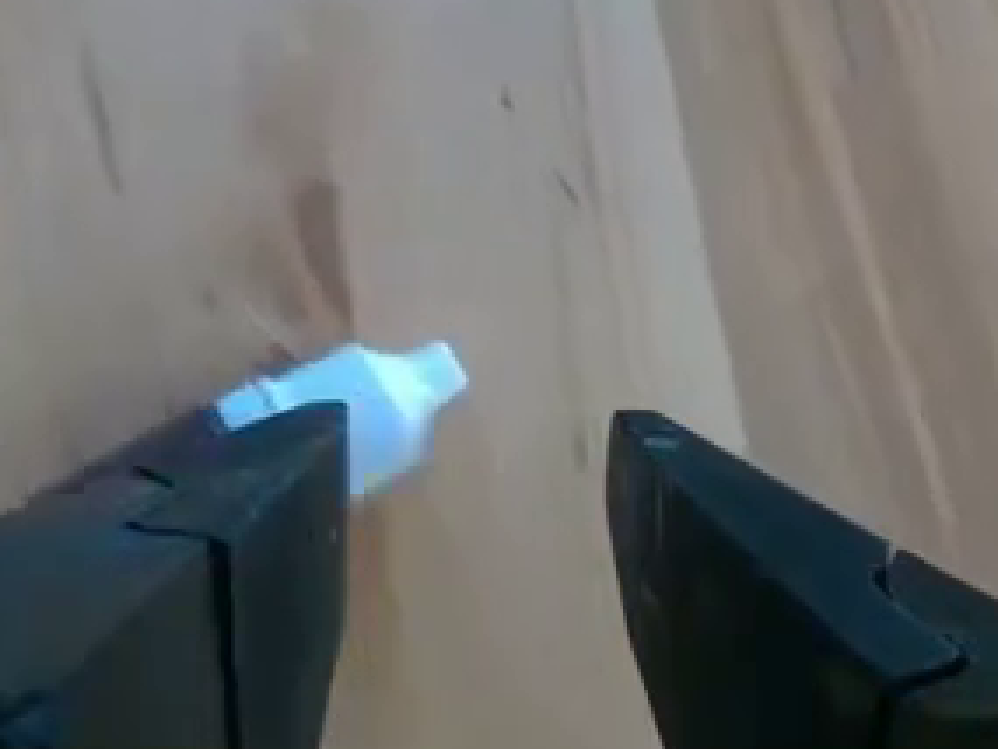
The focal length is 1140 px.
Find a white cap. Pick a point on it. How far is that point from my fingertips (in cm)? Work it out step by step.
Where the fingertips would meet: at (495, 454), depth ~ 10.9 cm
White cap: at (390, 390), depth ~ 12.6 cm
Forward = object depth - fingertip depth = 12.6 - 10.9 = 1.7 cm
Right of the fingertips ~ -1.0 cm
Down from the fingertips ~ -0.4 cm
Straight-line distance = sqrt(forward**2 + right**2 + down**2) = sqrt(1.7**2 + (-1.0)**2 + (-0.4)**2) = 2.0 cm
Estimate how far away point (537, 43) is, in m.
0.143
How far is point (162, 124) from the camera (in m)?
0.140
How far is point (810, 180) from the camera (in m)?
0.141
